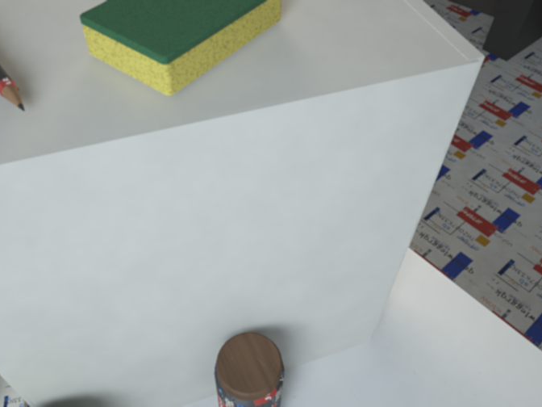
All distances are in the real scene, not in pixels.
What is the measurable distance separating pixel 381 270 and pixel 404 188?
0.407 feet

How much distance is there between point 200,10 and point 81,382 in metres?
0.343

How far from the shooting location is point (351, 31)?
0.353 meters

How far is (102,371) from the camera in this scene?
0.456 metres

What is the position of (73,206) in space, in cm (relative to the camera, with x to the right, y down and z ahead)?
(-11.7, 0.2, 29.9)

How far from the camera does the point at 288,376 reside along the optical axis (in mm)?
610

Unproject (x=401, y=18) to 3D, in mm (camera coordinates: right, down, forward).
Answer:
(94, -133, 366)

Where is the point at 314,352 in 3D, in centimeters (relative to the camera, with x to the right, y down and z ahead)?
(5.2, 17.8, 60.5)

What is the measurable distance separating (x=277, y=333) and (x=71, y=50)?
33.9cm

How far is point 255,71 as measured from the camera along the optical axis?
31.9 centimetres

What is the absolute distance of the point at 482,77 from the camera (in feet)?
8.381

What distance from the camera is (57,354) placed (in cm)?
41.1

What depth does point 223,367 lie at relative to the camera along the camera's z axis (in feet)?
1.525

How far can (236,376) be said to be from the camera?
45.9 cm

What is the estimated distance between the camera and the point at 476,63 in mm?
332

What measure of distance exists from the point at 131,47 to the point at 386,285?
1.199 ft

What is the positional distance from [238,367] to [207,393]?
0.142m
